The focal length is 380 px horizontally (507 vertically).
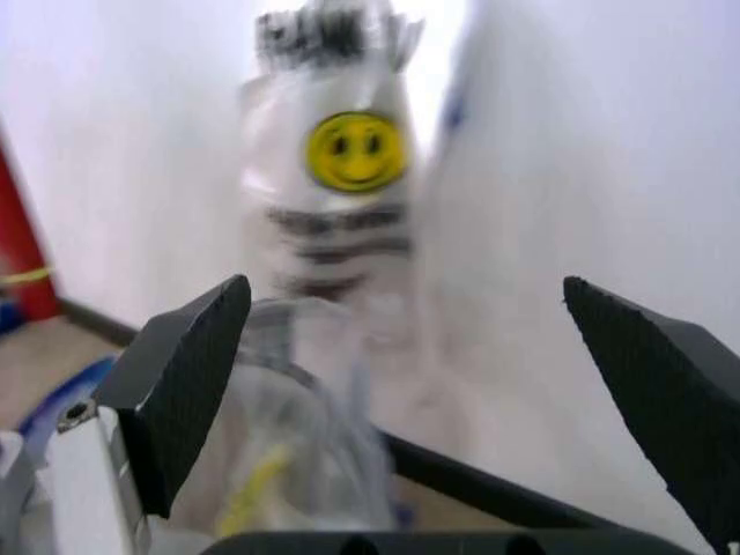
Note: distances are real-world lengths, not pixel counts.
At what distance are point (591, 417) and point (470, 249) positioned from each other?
182 mm

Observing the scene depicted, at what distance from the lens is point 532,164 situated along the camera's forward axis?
0.327 m

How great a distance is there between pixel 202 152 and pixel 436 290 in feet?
1.162

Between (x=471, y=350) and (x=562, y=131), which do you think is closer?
(x=562, y=131)

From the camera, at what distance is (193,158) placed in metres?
0.535

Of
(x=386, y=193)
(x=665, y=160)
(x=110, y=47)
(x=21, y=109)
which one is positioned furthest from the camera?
(x=21, y=109)

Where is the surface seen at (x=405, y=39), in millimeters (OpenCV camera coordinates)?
(36, -160, 332)

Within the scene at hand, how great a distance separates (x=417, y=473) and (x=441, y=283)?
23.0 centimetres

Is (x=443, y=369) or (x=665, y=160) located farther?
(x=443, y=369)

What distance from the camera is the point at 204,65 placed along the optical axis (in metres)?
0.468

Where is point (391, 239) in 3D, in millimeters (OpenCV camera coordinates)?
(27, -30, 385)

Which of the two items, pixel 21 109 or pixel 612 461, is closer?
pixel 612 461

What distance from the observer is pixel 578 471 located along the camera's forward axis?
40.9 centimetres

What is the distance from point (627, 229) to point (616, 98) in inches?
3.19

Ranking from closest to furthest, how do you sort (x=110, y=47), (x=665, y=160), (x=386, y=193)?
(x=665, y=160) → (x=386, y=193) → (x=110, y=47)

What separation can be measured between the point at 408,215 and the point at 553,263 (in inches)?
5.47

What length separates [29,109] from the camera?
736 mm

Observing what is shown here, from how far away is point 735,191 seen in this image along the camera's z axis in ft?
0.882

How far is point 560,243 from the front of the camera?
338 millimetres

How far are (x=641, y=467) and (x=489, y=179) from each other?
269 millimetres

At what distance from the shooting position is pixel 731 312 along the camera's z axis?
0.967ft

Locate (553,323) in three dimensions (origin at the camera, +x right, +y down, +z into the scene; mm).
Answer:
(185, 32, 366)

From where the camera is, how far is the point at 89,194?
728mm
